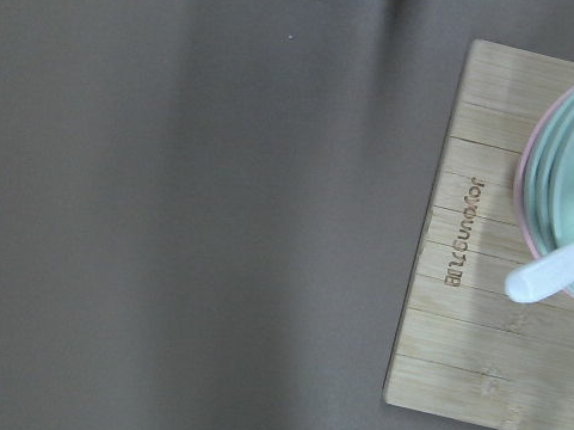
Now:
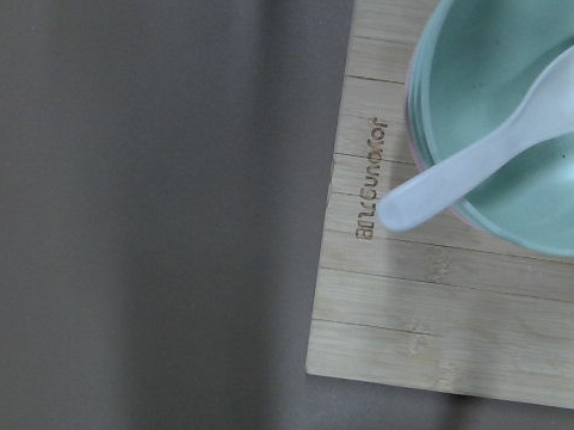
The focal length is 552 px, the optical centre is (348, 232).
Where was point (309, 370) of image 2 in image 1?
[388, 401]
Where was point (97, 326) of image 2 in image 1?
[196, 341]
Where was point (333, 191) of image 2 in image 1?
[428, 240]
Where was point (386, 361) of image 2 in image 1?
[459, 399]
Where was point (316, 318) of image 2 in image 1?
[400, 353]
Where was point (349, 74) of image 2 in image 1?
[453, 135]
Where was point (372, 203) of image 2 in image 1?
[463, 254]
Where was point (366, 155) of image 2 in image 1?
[462, 210]
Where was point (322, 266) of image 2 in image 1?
[410, 307]
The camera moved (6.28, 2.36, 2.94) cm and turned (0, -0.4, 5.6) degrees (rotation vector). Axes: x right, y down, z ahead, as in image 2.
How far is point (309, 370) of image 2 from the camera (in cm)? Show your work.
Same point in image 1: (388, 401)
Lens distortion: small
Without the rotation = (388, 401) rotated by (0, 0.4, -5.6) degrees = (408, 396)
Shift in x = 408 - 309 = 99 px
Pixels from centre = 408 - 348 = 60 px
Depth = (focal length * move right - pixels from centre * move ahead) / shift = (552 * 6.28 - 60 * 2.94) / 99 = (3466.56 - 176.4) / 99 = 3290.16 / 99 = 33.2 cm
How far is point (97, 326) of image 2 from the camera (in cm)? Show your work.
Same point in image 1: (196, 341)
Lens distortion: small
Without the rotation = (196, 341) rotated by (0, 0.4, -5.6) degrees = (211, 355)
Shift in x = 211 - 97 = 114 px
Pixels from centre = 211 - 348 = -137 px
Depth = (focal length * move right - pixels from centre * move ahead) / shift = (552 * 6.28 - (-137) * 2.94) / 114 = (3466.56 - (-402.78)) / 114 = 3869.34 / 114 = 33.9 cm
